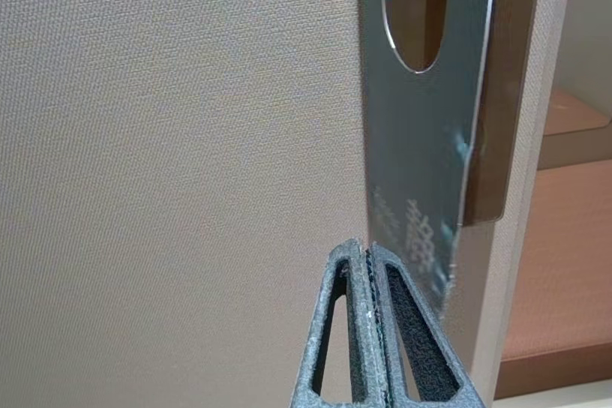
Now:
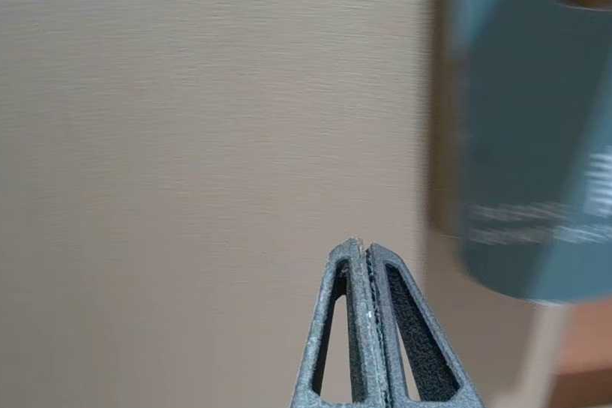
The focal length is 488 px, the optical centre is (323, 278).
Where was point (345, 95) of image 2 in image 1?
[292, 108]
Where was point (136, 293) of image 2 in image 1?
[103, 297]
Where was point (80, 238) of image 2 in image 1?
[47, 247]
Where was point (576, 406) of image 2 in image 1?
[532, 388]
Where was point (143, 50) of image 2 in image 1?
[101, 71]
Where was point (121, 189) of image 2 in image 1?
[84, 199]
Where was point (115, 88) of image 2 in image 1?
[75, 106]
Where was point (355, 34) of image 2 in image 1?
[298, 53]
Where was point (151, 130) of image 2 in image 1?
[111, 144]
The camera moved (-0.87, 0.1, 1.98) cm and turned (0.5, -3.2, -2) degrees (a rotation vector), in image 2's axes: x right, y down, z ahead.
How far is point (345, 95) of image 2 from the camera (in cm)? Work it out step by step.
Same point in image 1: (292, 108)
Lens distortion: small
Corrected for the turn = (292, 108) rotated by (-0.5, 3.2, 2) degrees = (325, 113)
Disparity in x = 325 - 345 = -20 px
Pixels from centre = 325 - 323 = 2 px
Depth = (focal length * move right - pixels from centre * move ahead) / disparity = (488 * (-0.87) - 2 * 1.98) / (-20) = (-424.56 - 3.96) / (-20) = -428.52 / (-20) = 21.4 cm
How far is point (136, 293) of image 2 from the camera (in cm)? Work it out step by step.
Same point in image 1: (103, 297)
Lens distortion: small
Corrected for the turn = (103, 297) rotated by (-0.5, 3.2, 2) degrees = (134, 294)
Disparity in x = 134 - 136 = -2 px, too small to triangulate
Depth by eye: about 26.6 cm
